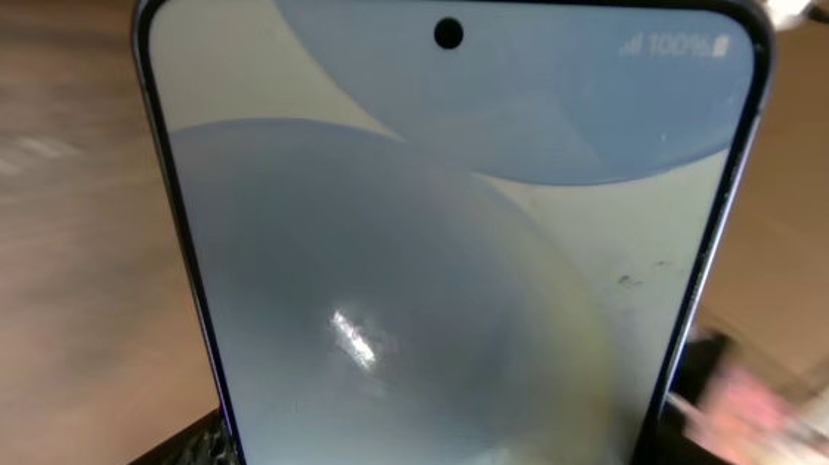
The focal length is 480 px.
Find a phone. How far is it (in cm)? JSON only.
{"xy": [452, 164], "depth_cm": 6.5}
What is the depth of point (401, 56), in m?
0.059
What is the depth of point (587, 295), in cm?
7.2
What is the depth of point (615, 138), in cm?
6.2
